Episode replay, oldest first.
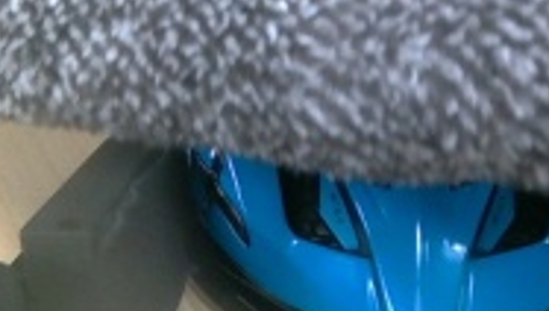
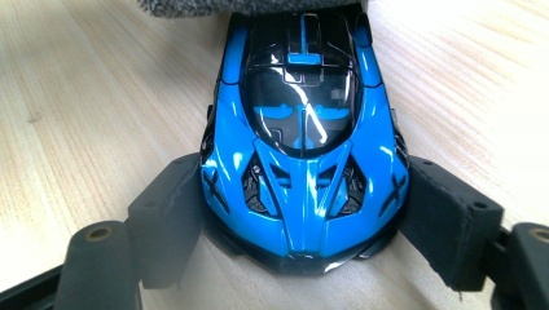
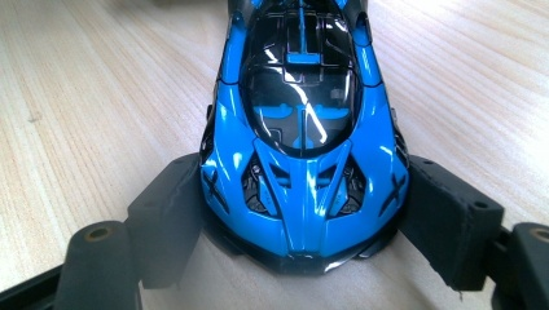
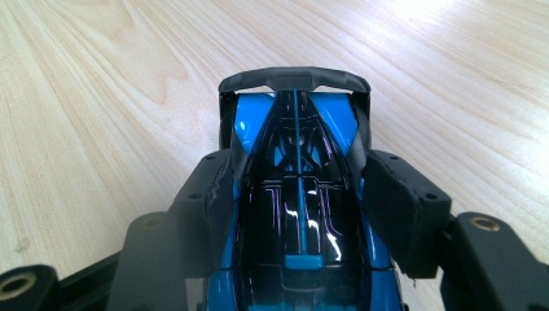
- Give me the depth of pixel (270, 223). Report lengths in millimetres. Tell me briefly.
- Depth: 86 mm.
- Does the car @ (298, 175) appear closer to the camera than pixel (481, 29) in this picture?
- yes
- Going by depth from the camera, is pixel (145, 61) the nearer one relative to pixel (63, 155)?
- no
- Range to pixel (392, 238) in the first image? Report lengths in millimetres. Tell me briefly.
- Maybe 71 mm.
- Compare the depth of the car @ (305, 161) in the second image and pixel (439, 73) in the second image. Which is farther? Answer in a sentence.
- That would be pixel (439, 73) in the second image.
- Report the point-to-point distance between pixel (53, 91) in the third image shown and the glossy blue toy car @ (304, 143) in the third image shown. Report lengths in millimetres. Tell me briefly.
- Around 134 mm.
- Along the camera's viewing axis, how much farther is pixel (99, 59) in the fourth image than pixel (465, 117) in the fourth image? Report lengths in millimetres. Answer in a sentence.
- The gap is 32 mm.
